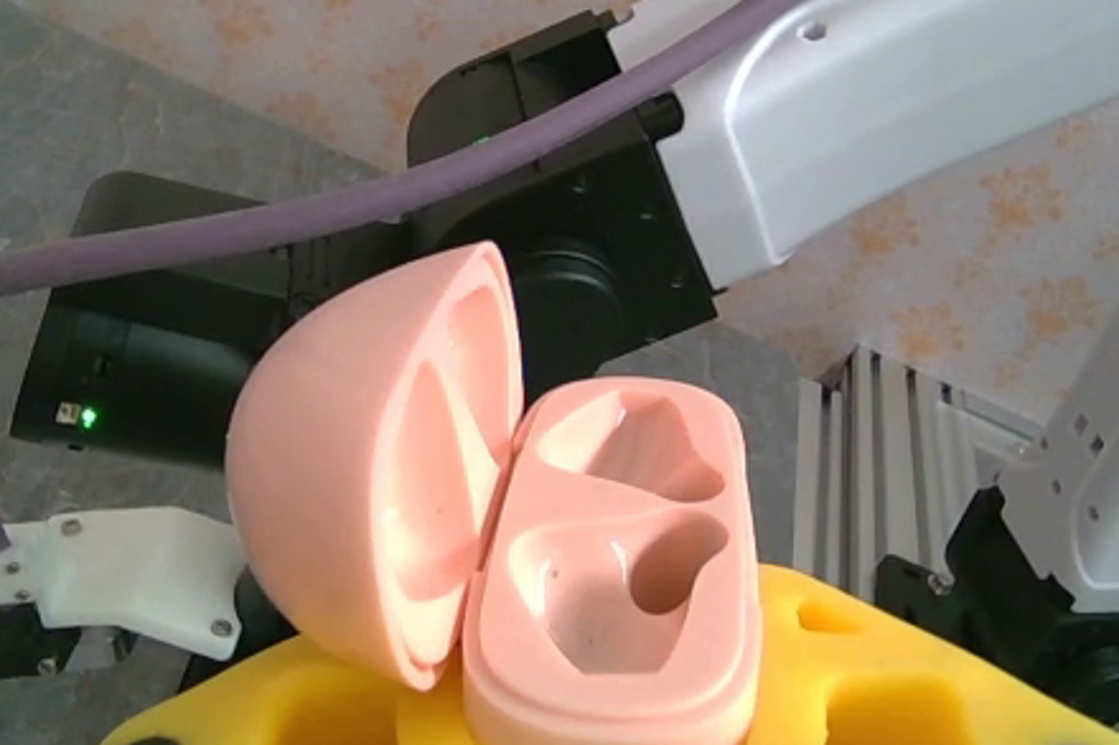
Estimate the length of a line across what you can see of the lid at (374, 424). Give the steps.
Actual span ≈ 2.9 cm
Endpoints: (313, 636), (423, 260)
Span in pixels = sqrt((423 - 313)^2 + (636 - 260)^2) = 392 px
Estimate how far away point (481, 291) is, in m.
0.086
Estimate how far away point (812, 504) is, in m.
0.611
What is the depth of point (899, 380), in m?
0.749
